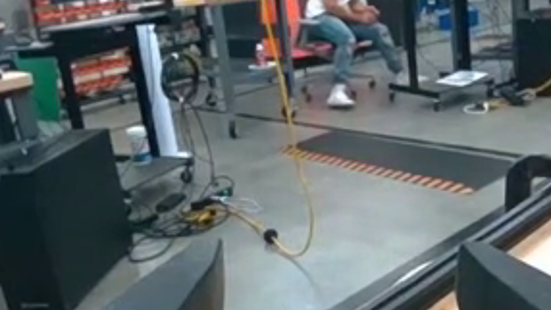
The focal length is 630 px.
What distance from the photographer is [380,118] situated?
166.24 inches

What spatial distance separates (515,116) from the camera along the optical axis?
376.5 centimetres

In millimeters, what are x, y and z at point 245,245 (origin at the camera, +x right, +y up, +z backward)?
(-128, -389, -2685)

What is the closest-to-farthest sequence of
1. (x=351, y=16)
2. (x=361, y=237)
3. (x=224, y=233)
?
(x=361, y=237) → (x=224, y=233) → (x=351, y=16)

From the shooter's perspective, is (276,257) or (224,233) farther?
(224,233)

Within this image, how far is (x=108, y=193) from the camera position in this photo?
271.7 centimetres

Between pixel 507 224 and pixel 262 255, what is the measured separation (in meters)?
2.062

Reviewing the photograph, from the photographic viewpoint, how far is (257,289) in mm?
2302

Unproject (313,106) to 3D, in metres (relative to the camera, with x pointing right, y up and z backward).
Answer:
(0.289, 0.368, -4.802)

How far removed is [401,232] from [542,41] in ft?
6.141

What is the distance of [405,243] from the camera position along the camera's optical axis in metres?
2.466

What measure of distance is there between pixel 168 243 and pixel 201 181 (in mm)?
725

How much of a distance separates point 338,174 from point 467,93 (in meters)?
1.362

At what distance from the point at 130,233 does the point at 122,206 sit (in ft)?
0.453

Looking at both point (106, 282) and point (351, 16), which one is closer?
point (106, 282)

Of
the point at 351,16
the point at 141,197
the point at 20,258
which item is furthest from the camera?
the point at 351,16

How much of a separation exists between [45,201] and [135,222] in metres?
0.832

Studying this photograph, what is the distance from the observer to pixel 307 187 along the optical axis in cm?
322.8

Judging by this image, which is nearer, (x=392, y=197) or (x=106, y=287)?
(x=106, y=287)

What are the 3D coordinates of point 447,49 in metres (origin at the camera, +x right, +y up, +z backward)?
(1.385, 0.850, -4.996)

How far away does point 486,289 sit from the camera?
92mm

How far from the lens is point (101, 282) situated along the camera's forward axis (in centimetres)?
259.3

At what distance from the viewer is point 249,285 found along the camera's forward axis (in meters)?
2.342
